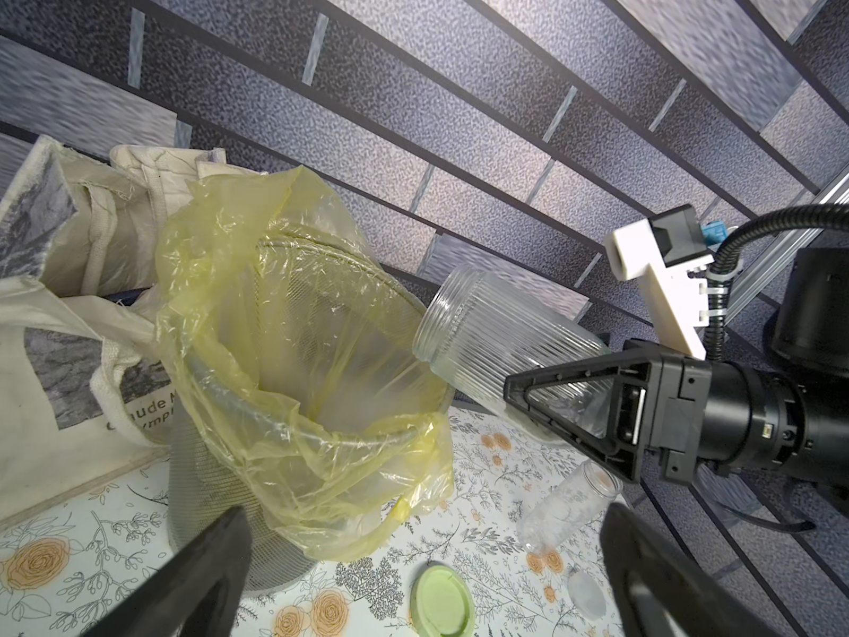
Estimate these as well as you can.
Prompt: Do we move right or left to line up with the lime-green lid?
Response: right

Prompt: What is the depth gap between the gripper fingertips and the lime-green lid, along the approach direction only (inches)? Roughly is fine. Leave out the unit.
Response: 7

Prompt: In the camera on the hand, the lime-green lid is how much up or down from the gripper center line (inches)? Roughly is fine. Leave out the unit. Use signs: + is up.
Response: -16

